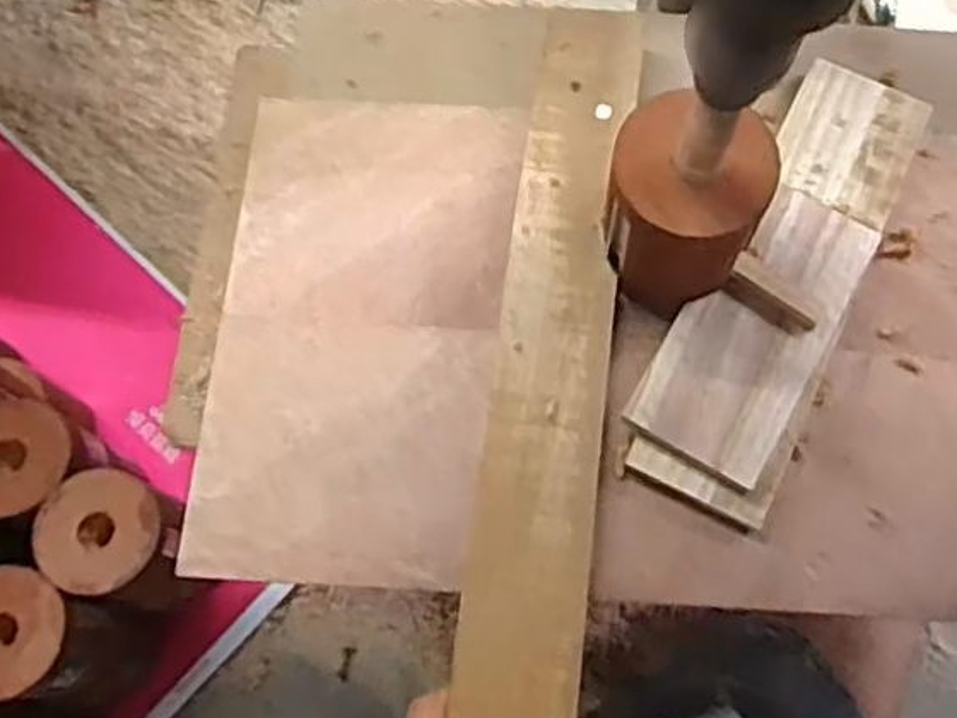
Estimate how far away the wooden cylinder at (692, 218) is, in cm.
51.7
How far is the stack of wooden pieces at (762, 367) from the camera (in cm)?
55.7
